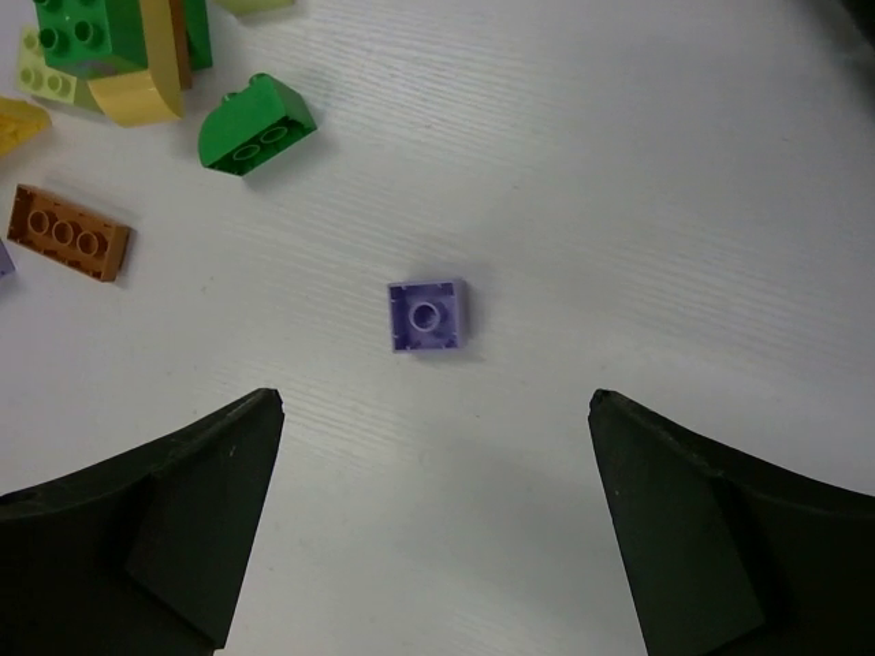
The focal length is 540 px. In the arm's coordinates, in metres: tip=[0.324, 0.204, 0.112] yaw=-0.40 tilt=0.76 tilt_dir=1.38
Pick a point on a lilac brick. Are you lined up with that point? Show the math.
Lilac brick: at (427, 310)
Going straight down, the gripper lands at: (480, 343)
Offset right in the picture ≈ -0.022 m
Offset up in the picture ≈ 0.017 m
Picture right, in the arm's axes = (cos(yaw), sin(yaw)) = (cos(-0.40), sin(-0.40)) = (0.921, -0.389)
Picture up, in the arm's axes = (-sin(yaw), cos(yaw)) = (0.389, 0.921)
Move = offset right × picture right + offset up × picture up = -0.022 × (0.921, -0.389) + 0.017 × (0.389, 0.921) = (-0.014, 0.024) m
Target = tip + move = (0.324, 0.204) + (-0.014, 0.024) = (0.310, 0.228) m
Length of the move = √((-0.014)² + 0.024²) = 0.028 m
Lined up (within 0.02 m)? 0.028 ≥ 0.02, so no
